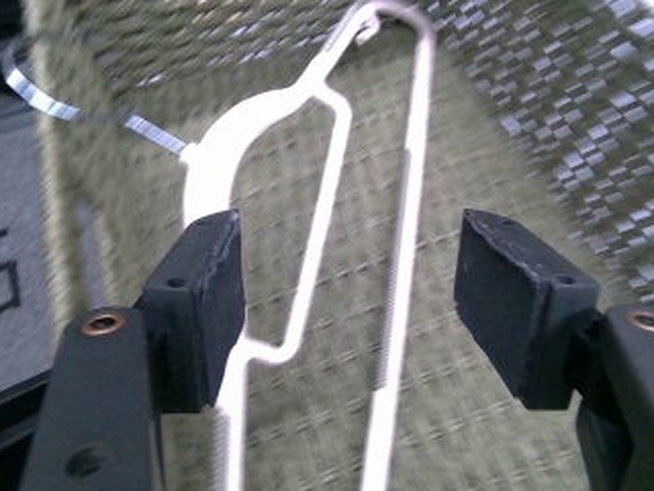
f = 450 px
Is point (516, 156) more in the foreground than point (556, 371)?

no

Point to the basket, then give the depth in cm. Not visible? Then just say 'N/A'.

(544, 154), 27.5 cm

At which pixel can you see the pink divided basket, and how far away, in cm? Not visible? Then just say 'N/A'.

N/A

